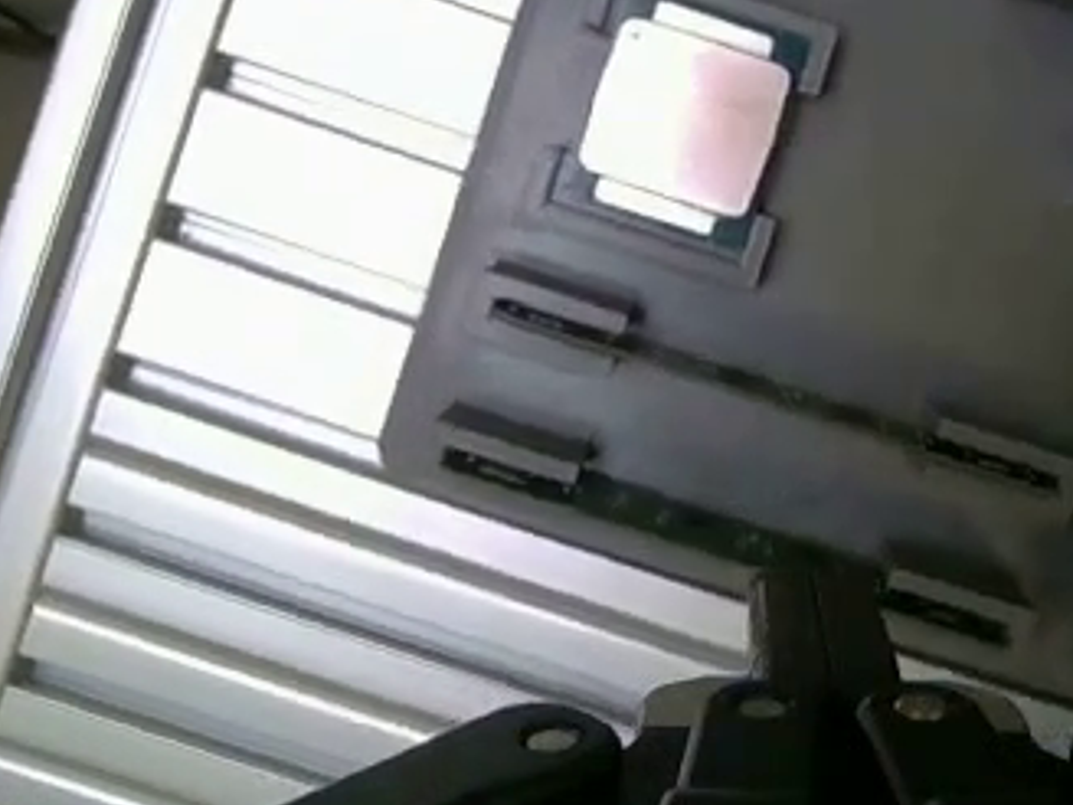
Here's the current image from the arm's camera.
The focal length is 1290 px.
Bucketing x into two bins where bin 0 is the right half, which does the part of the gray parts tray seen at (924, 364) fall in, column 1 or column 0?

column 0

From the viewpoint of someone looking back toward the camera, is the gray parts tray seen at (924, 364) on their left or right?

left

